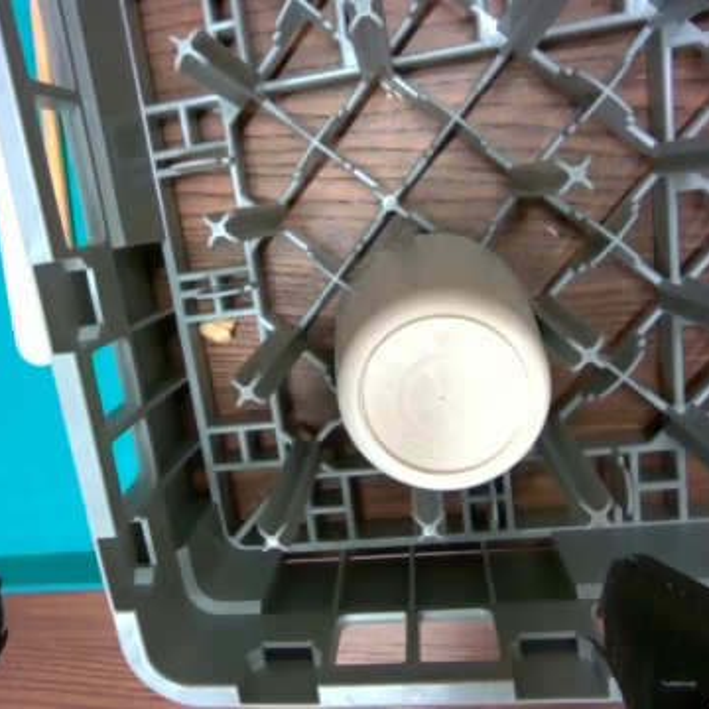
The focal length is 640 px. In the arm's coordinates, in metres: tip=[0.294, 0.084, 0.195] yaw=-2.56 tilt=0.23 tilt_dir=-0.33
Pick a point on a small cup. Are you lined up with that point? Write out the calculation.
Small cup: at (444, 386)
Spot straight below the gripper: (346, 403)
Gap right in the picture ≈ 0.025 m
Gap up in the picture ≈ 0.006 m
Picture right, in the arm's axes = (cos(yaw), sin(yaw)) = (cos(-2.56), sin(-2.56)) = (-0.836, -0.549)
Picture up, in the arm's axes = (-sin(yaw), cos(yaw)) = (0.549, -0.836)
Move = gap right * picture right + gap up * picture up = 0.025 * (-0.836, -0.549) + 0.006 * (0.549, -0.836) = (-0.018, -0.019) m
Goal = tip + move = (0.294, 0.084) + (-0.018, -0.019) = (0.276, 0.065) m
Length of the move = sqrt((-0.018)^2 + (-0.019)^2) = 0.026 m
Lined up (within 0.02 m)? 0.026 >= 0.02, so no
